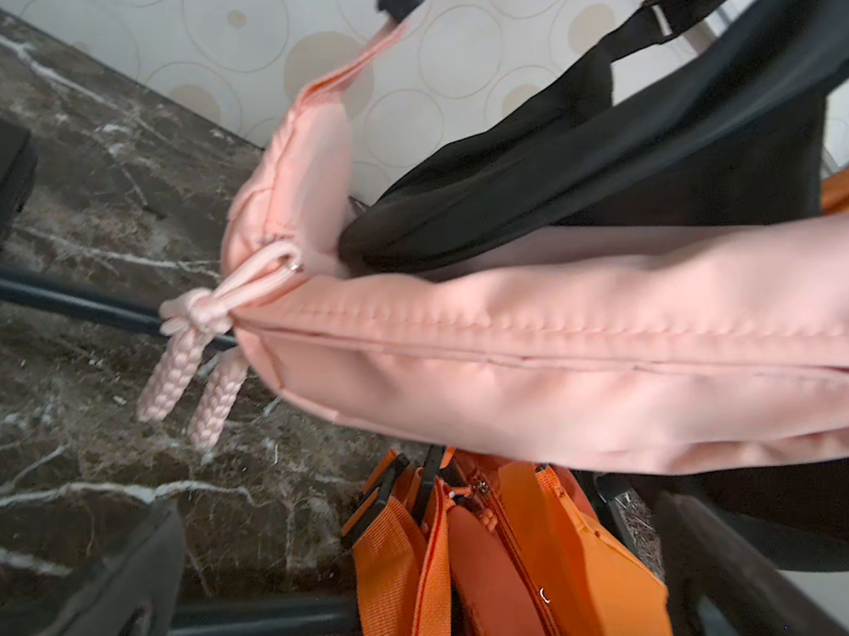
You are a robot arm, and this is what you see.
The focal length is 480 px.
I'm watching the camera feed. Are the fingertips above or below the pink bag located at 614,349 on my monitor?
The fingertips appear below the pink bag located at 614,349 in the image.
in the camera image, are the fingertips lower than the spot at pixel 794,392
Yes.
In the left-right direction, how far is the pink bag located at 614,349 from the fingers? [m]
Should be 0.052 m to the right.
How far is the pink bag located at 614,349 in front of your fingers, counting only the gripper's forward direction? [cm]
Approx. 3.8 cm.
